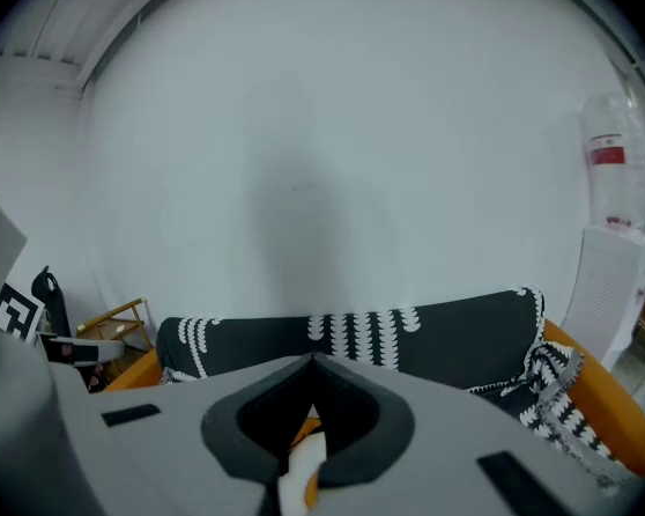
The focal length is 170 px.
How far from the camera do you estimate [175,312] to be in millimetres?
616

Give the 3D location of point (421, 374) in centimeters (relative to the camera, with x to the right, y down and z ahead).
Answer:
(27.3, 31.3, 38.3)

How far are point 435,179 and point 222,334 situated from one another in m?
0.780

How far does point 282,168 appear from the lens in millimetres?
414

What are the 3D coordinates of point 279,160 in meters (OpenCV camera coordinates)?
(-0.109, -0.251, 0.410)

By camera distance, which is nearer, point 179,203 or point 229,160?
point 229,160

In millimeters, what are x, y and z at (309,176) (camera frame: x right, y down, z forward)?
(-32, -202, 411)

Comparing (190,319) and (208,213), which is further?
(190,319)

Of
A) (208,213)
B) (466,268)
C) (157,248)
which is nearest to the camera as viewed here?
(466,268)

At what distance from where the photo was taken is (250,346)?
1.603 ft

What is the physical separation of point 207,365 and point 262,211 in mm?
610

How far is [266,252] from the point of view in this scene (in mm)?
478

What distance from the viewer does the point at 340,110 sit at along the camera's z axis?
0.358m

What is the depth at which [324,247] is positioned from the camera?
17.68 inches

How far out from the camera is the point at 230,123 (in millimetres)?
397

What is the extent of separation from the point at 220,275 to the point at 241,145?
1.326 ft

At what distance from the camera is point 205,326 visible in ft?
1.776

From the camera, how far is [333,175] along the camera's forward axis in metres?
0.402

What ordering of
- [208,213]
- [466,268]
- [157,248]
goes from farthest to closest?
[157,248] > [208,213] > [466,268]

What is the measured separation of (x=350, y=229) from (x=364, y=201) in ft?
0.247

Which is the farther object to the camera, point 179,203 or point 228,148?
point 179,203

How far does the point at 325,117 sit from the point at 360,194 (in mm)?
213

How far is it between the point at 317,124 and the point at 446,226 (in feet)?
1.332
